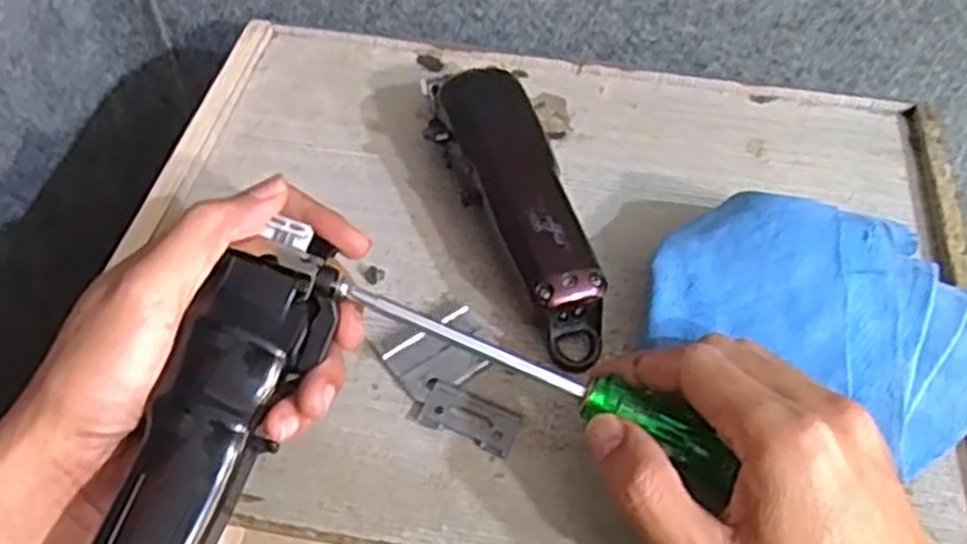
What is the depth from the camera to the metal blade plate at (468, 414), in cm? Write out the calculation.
Edge pixels: (423, 400), (515, 439)
True size across the view ≈ 4.2 cm
Apparent size = √((515 - 423)² + (439 - 400)²) = 100 px
Focal length ≈ 880 px
Depth = focal length × true size / apparent size = 880 × 4.2 / 100 = 37.0 cm
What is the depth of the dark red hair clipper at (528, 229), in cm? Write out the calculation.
Edge pixels: (431, 76), (593, 364)
True size across the view ≈ 15.8 cm
Apparent size = √((593 - 431)² + (364 - 76)²) = 330 px
Depth = focal length × true size / apparent size = 880 × 15.8 / 330 = 42.1 cm
